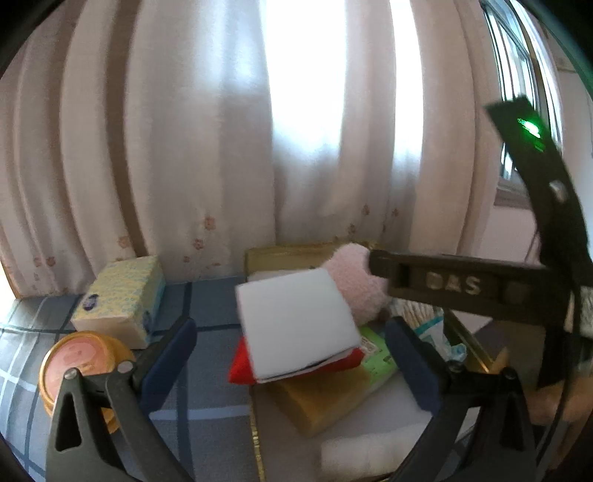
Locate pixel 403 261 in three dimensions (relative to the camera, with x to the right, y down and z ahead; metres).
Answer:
(0.050, 0.003, 0.092)

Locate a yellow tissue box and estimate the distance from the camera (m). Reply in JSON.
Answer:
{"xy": [122, 297], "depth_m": 0.191}

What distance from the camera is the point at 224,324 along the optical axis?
0.807 ft

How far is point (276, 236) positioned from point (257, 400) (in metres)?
0.23

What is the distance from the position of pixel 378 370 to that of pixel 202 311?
213mm

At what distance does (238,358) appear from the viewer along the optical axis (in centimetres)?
12.8

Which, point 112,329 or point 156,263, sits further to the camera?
point 156,263

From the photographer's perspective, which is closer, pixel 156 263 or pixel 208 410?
pixel 208 410

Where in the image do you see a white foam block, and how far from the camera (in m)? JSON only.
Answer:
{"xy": [293, 318], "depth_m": 0.113}

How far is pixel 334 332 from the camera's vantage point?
0.357ft

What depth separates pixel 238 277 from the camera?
33.5 cm

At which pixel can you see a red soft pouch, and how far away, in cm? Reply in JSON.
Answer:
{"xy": [241, 367], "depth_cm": 11.9}

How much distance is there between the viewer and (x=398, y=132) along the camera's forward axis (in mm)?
286

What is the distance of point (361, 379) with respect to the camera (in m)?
0.14

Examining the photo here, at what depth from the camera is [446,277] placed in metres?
0.08

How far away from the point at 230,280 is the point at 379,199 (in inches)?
10.45

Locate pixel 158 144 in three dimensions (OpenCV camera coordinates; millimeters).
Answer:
(-158, -132, 214)

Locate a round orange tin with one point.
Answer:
(80, 363)

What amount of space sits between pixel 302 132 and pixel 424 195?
185 mm

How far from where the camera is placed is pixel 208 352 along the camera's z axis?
0.685 ft

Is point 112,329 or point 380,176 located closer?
point 112,329

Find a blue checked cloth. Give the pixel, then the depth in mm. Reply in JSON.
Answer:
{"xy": [208, 400], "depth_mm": 159}
